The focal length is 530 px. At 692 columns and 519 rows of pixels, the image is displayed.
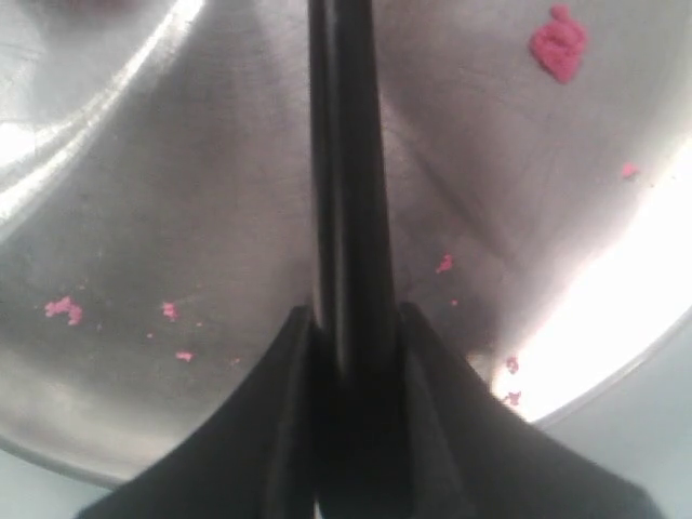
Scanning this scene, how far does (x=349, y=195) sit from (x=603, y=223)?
6.1cm

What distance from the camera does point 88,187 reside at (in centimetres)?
13.4

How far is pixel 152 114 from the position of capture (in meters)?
0.134

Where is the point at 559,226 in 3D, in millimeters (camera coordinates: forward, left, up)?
(127, -51, 1)

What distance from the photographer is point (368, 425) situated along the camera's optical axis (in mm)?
99

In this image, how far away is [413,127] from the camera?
13.2 cm

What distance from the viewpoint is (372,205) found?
0.375 ft

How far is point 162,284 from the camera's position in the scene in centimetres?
13.2

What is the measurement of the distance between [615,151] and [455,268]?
4.6 centimetres

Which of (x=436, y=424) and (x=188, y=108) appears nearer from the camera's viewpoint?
(x=436, y=424)

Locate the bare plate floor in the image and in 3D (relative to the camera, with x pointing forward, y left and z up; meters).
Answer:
[163,195], at (0.133, 0.045, 0.009)

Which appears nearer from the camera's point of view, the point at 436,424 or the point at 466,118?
the point at 436,424

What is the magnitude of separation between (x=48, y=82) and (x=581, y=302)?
0.444 feet

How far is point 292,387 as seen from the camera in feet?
0.315

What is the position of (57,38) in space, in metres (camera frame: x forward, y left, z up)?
(0.128, 0.068, 0.046)

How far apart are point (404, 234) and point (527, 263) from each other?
30 mm

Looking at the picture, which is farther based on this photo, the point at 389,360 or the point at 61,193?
the point at 61,193

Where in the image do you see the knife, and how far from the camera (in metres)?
[344,216], 0.113 metres

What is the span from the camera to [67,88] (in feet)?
0.426
